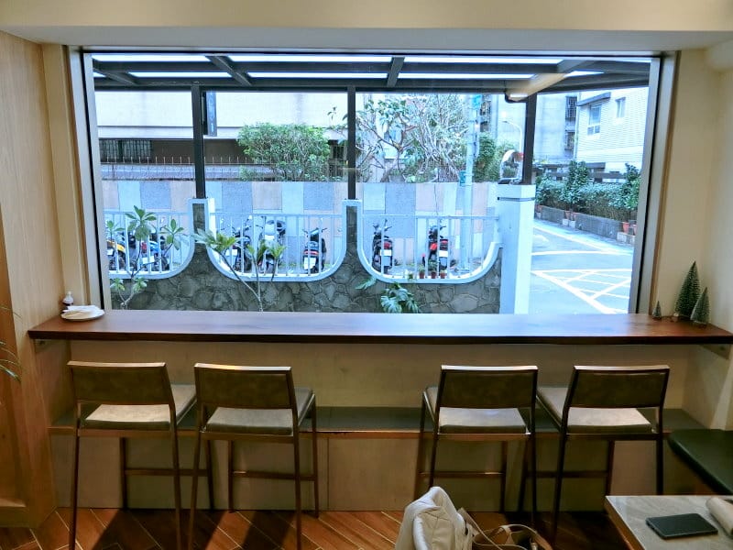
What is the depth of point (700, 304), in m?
2.552
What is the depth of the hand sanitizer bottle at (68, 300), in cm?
271.9
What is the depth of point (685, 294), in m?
2.638
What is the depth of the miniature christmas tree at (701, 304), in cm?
260.2
